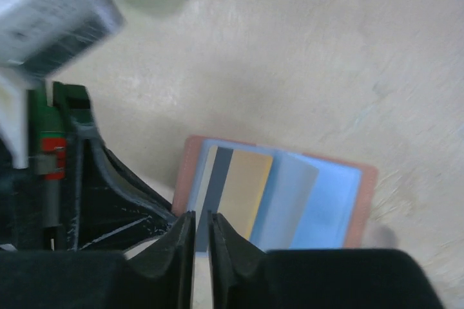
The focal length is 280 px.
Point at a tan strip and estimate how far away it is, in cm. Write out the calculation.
Position in the image: (251, 163)
Edge pixels: (224, 187), (261, 198)
Span in the image = √((261 - 224)² + (198 - 187)²) = 39 px
True span ≈ 3.2 cm
Distance from the camera = focal length · true span / span in the image = 280 · 3.2 / 39 = 23.0 cm
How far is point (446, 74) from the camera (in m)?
0.20
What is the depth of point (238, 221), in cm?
22.4
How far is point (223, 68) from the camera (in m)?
0.24
